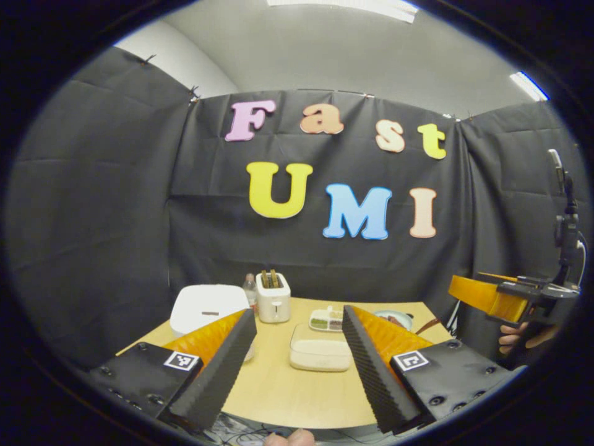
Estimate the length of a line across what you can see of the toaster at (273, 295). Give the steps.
Real size ≈ 13.6 cm
Edges: (256, 297), (290, 295)
Apparent size = sqrt((290 - 256)^2 + (297 - 295)^2) = 34 px
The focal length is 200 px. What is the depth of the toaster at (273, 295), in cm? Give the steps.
Depth = focal length * real size / apparent size = 200 * 13.6 / 34 = 80.0 cm
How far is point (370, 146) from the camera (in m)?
0.98
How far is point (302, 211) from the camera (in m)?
1.06
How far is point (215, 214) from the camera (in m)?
1.09
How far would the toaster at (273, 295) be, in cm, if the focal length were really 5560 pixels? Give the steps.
Depth = focal length * real size / apparent size = 5560 * 13.6 / 34 = 2224.0 cm
